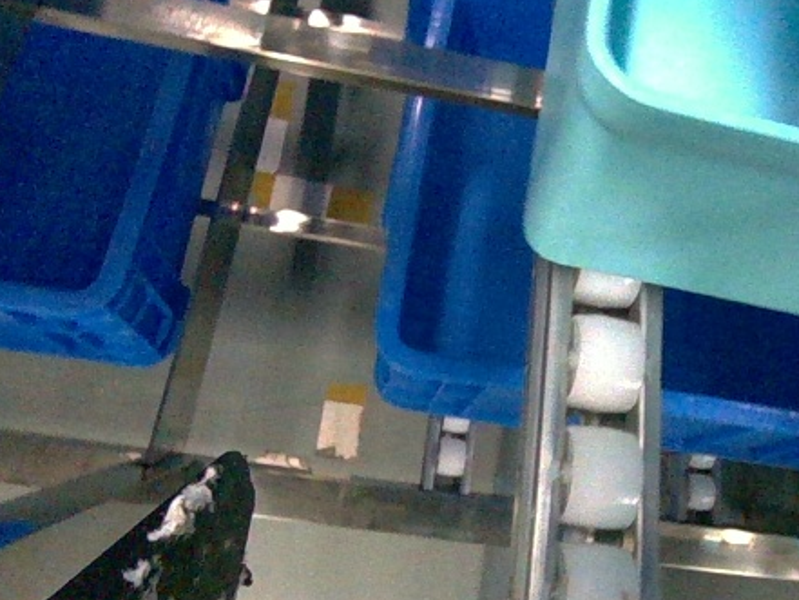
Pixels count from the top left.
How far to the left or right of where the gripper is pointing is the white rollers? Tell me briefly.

Close to 2.4 cm to the right.

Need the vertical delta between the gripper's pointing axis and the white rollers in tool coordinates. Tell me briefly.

Should be 8.7 cm down.

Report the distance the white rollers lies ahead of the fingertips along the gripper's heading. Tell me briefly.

Close to 9.0 cm.

